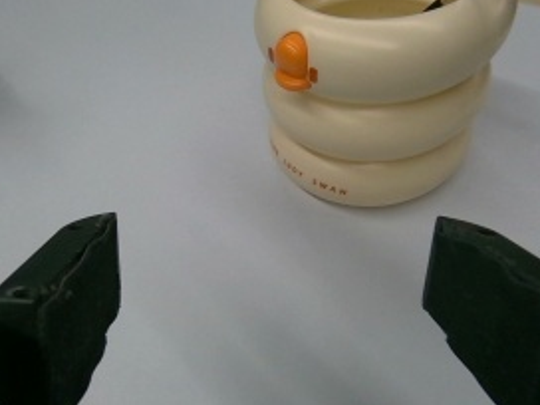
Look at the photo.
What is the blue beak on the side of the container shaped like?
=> The beak is orange, and shaped like a bird's bill.
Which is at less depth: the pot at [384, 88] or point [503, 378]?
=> It looks like point [503, 378] is nearer.
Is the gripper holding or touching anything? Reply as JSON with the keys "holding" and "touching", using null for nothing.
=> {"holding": null, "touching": null}
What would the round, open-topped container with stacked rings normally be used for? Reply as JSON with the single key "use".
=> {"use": "holding small items"}
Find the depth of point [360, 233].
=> I'd say 21.5 centimetres.
